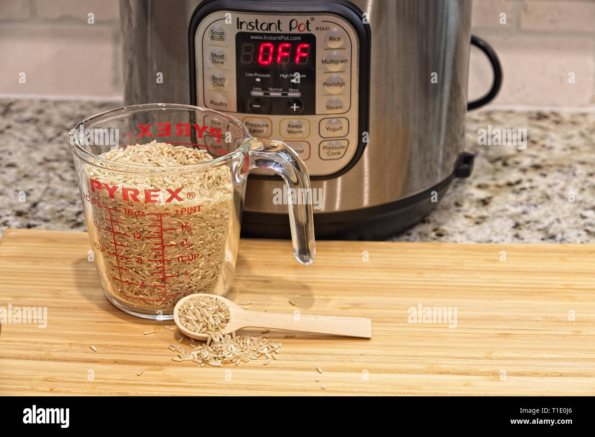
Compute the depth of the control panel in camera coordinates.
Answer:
0.608m
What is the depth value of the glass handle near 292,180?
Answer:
0.589m
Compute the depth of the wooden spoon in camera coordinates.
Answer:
0.586m
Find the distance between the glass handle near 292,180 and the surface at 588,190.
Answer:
0.276m
